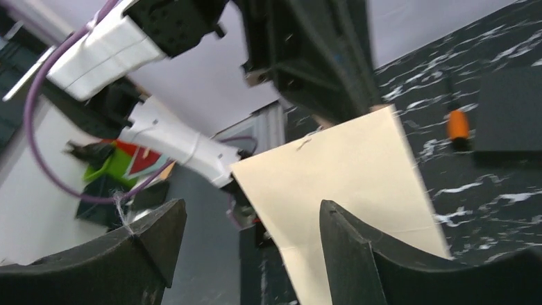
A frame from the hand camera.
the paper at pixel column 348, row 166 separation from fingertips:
54 mm
